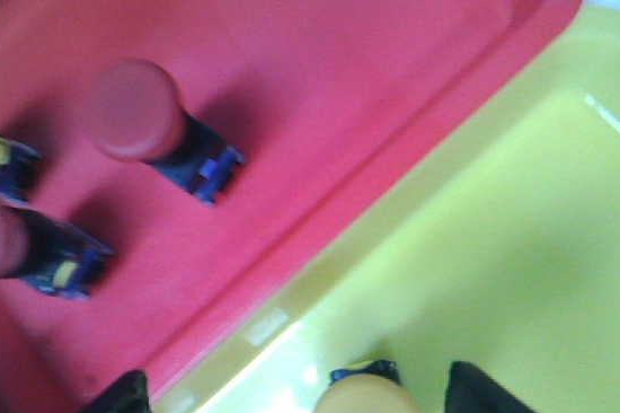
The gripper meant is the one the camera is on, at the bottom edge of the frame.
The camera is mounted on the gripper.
What move do the gripper fingers need, in their own frame, to reach the red tray at (312, 85)? Tell me briefly.
Travel 0.4 cm right, 5.4 cm up and 19.2 cm forward.
Do I correct left or right to get aligned with the yellow tray at (507, 258)? Tell me briefly.
Right, I think.
If the hand keeps moving straight where it points, how far until the fingertips are level with the yellow tray at (507, 258)? Tell me briefly.
14.0 cm forward.
